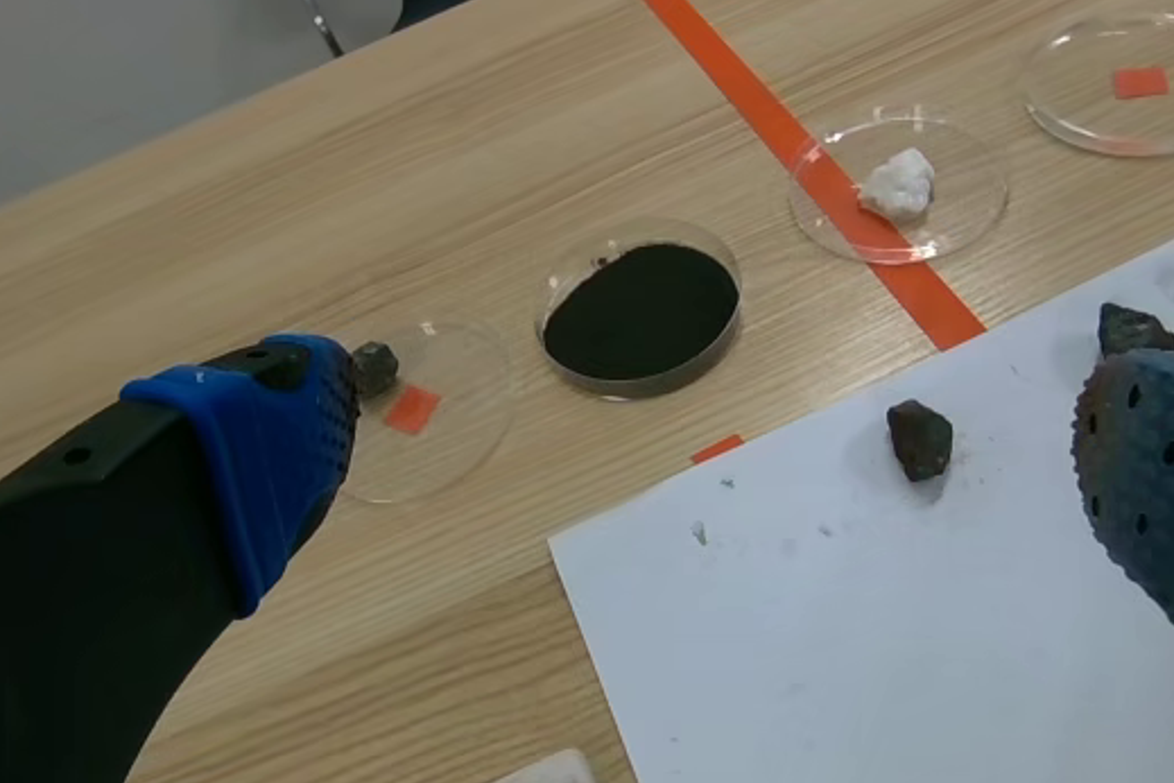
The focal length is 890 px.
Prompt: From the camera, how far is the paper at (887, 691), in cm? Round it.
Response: Roughly 27 centimetres.

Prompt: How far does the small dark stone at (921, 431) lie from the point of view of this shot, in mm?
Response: Roughly 297 millimetres.

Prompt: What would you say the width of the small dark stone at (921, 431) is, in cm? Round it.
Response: Roughly 2 centimetres.

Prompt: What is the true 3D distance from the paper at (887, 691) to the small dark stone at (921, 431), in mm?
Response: Roughly 85 millimetres.

